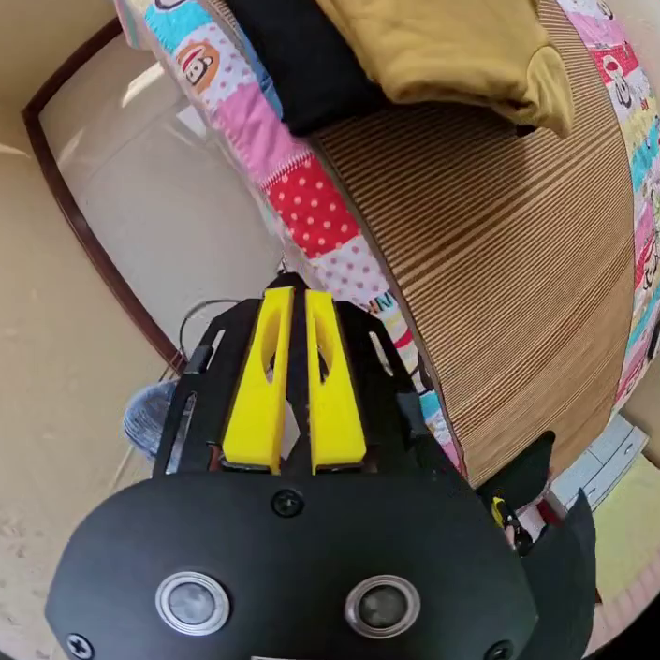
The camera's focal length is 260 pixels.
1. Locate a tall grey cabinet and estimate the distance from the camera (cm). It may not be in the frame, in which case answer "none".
none
2. i need the depth for pixel (108, 146)
In cm, please. Just the number.
65
3. Does the camera see pixel (212, 257) at a greater distance than the striped bamboo mat at pixel (502, 232)? It may not be in the frame, in which case answer "none".
yes
4. Give the pixel coordinates of a colourful patchwork sheet. It may not be in the frame, in which case answer "none".
(296, 185)
5. What depth would a depth sensor at the camera report for pixel (354, 227) (cm)? Just the number.
32
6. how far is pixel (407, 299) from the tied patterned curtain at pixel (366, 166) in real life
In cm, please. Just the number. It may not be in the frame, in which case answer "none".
none
